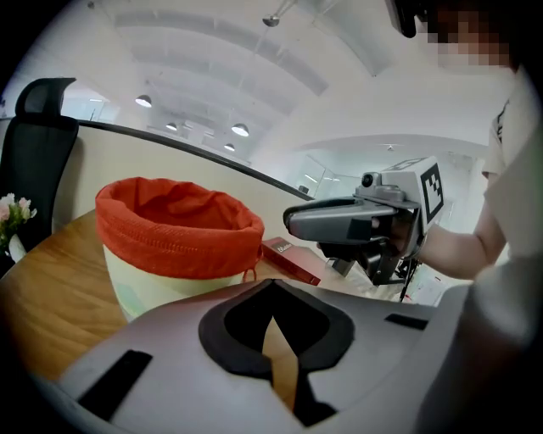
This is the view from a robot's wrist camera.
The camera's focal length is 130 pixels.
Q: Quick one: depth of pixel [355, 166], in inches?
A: Roughly 125.2 inches from the viewpoint.
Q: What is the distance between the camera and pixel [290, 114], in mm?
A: Approximately 3285 millimetres.
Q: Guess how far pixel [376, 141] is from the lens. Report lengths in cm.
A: It's roughly 137.0 centimetres from the lens.
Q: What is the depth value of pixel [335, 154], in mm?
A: Maybe 3541 millimetres.
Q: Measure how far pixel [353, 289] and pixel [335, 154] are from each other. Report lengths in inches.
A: ~164.1 inches
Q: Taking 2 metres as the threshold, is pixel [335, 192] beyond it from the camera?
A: Yes.
